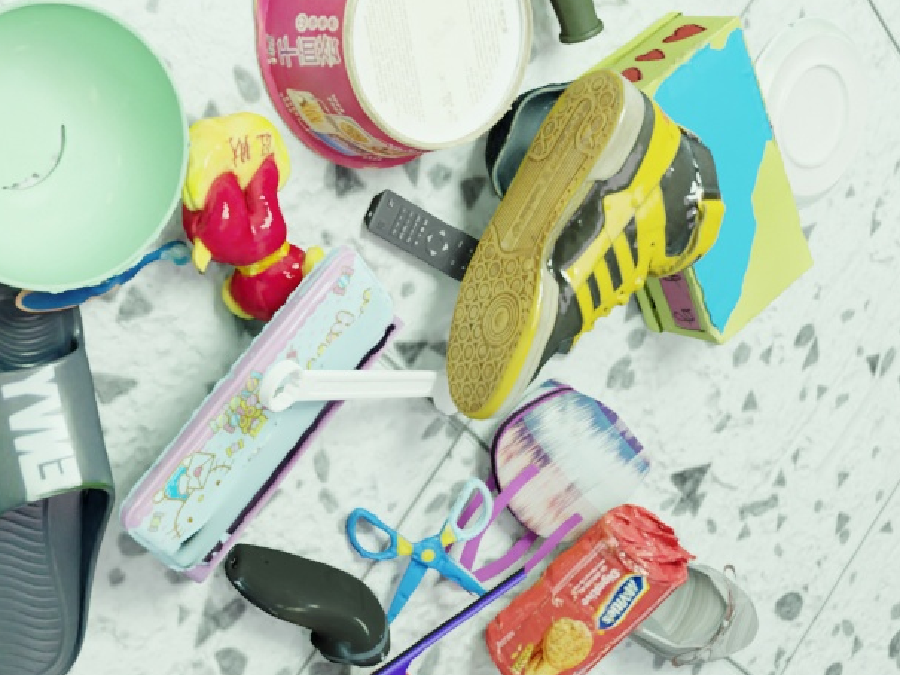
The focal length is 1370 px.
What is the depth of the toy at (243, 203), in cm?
82.3
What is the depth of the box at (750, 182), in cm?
101.8
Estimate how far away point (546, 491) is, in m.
0.989
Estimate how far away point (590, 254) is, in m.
0.863
